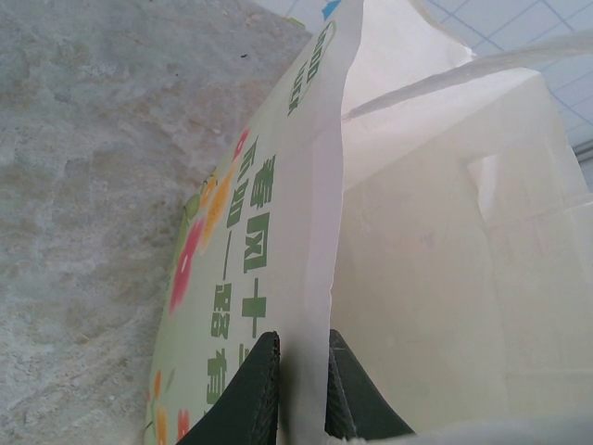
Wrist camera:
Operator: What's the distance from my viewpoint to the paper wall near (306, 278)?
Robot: The camera is 87 millimetres from the paper wall near (306, 278).
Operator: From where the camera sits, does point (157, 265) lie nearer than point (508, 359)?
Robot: no
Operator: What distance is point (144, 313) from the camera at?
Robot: Roughly 298 millimetres.
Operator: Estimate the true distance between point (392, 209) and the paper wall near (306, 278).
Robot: It's about 168 millimetres.
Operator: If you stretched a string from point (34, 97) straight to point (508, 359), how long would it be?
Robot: About 385 millimetres, straight-line.
